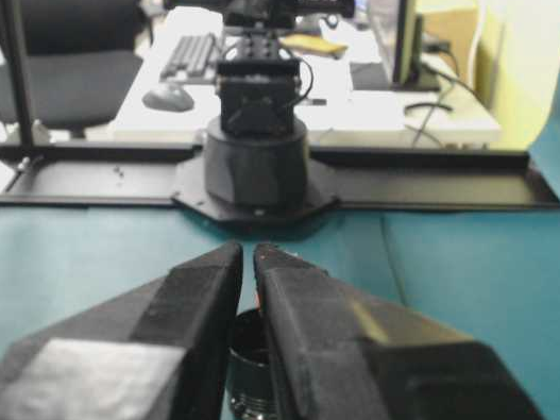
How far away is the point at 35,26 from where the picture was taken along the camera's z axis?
216.6 centimetres

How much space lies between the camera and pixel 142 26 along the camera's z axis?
2284 millimetres

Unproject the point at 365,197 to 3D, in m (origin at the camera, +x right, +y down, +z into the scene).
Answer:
(0.112, -0.017, 0.882)

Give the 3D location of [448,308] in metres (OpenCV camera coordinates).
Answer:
(0.167, 0.098, 0.652)

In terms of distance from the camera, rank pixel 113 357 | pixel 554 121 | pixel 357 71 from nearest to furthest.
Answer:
pixel 113 357, pixel 554 121, pixel 357 71

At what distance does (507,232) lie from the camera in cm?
80.5

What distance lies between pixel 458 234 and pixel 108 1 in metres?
1.741

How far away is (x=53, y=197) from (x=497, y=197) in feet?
1.910

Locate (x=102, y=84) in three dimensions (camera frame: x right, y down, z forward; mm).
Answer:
(-539, -382, 2049)

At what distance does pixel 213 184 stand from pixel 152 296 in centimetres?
73.1

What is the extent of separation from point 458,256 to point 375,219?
0.121m

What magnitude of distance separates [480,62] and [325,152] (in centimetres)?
121.7

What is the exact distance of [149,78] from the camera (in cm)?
141.9

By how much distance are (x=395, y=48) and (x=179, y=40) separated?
63.6 centimetres

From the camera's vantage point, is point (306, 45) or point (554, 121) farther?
point (306, 45)

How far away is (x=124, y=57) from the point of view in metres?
2.321

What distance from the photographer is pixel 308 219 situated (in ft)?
2.671

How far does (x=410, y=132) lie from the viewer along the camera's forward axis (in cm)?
116.3

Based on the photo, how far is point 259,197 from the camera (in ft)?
2.576

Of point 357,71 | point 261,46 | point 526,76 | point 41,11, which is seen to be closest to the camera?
point 261,46

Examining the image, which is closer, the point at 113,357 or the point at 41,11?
the point at 113,357

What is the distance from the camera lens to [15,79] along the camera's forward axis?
36.51 inches

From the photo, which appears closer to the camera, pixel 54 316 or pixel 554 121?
pixel 54 316
